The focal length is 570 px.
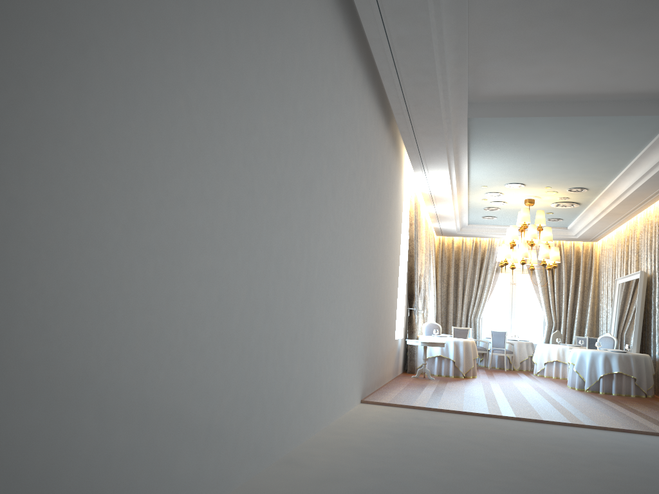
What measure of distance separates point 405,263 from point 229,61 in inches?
389

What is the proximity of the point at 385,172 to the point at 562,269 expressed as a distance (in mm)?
11095

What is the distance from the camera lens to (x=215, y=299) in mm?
3228

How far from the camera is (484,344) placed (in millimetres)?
16957

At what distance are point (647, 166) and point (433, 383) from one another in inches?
218

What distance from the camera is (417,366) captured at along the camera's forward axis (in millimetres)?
12777

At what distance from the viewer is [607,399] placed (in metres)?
10.4

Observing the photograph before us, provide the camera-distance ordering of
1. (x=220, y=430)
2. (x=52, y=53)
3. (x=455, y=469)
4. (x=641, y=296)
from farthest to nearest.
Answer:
1. (x=641, y=296)
2. (x=455, y=469)
3. (x=220, y=430)
4. (x=52, y=53)

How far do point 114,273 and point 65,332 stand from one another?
1.11 ft

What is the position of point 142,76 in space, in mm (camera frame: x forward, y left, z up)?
(2431, 796, 728)

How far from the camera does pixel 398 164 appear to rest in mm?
10626

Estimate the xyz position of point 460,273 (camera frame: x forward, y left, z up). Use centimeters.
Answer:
(1867, -428, -85)

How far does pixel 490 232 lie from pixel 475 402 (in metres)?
10.2

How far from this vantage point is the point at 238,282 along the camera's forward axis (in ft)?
11.6

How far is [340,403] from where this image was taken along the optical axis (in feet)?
21.6

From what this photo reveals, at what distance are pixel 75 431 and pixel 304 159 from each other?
10.2 feet

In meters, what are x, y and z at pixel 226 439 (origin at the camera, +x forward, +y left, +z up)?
(3.45, 0.62, -1.16)

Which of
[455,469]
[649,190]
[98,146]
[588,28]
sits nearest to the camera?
[98,146]

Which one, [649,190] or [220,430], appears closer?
[220,430]

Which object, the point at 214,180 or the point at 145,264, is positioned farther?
the point at 214,180

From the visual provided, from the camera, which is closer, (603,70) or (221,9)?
(221,9)

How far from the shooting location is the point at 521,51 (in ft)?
23.3

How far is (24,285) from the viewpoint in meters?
1.84
